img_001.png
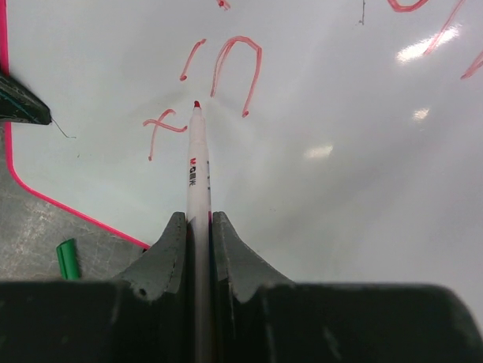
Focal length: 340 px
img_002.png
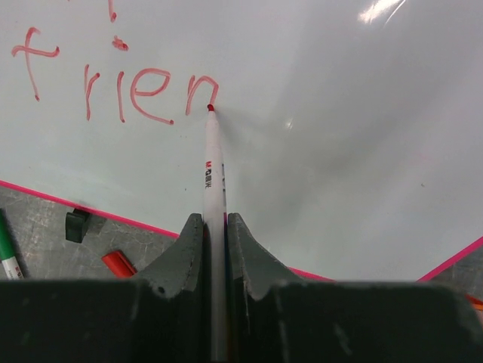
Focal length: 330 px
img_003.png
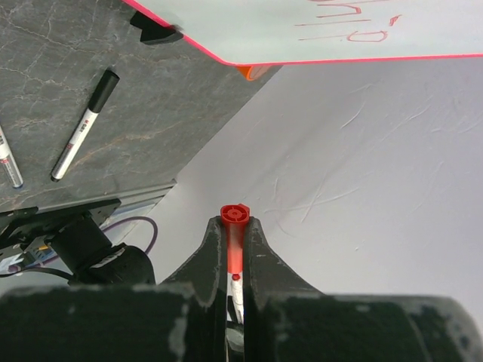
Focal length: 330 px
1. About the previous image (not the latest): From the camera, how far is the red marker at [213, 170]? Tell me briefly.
The depth is 15.0 centimeters.
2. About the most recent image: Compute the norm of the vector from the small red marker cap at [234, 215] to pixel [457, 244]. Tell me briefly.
I'd say 64.0 centimeters.
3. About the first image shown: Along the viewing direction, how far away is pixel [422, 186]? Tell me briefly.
Estimated at 20.7 centimeters.
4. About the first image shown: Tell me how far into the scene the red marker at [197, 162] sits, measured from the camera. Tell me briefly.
It's 15.0 centimeters away.
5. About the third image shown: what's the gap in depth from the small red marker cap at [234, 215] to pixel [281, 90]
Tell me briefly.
Approximately 54.2 centimeters.
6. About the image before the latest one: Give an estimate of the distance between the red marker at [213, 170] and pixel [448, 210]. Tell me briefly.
roughly 15.6 centimeters
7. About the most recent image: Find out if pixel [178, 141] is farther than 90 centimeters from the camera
no
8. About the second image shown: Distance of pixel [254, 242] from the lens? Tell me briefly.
About 10.5 centimeters from the camera.
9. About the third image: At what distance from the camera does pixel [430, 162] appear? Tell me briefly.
61.3 centimeters, roughly.
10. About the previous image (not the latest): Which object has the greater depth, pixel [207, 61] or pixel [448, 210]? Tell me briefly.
Pixel [448, 210] is the farther one.
